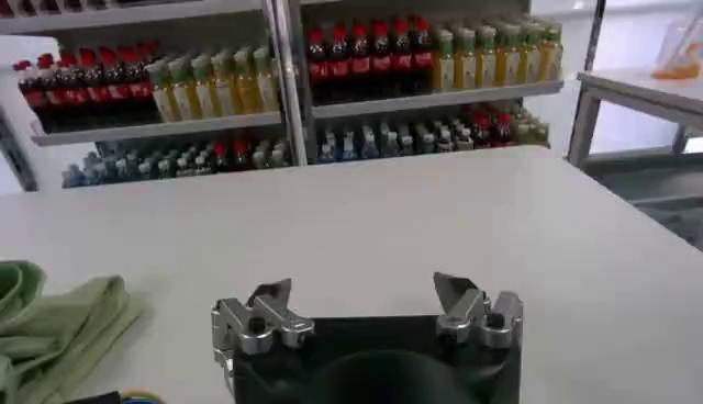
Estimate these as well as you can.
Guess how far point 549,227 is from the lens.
about 40.6 centimetres

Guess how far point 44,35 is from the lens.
about 139.3 centimetres

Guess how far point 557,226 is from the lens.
about 40.7 centimetres

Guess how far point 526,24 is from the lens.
about 124.9 centimetres

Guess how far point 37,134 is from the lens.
about 126.5 centimetres

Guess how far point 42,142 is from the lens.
about 127.8 centimetres

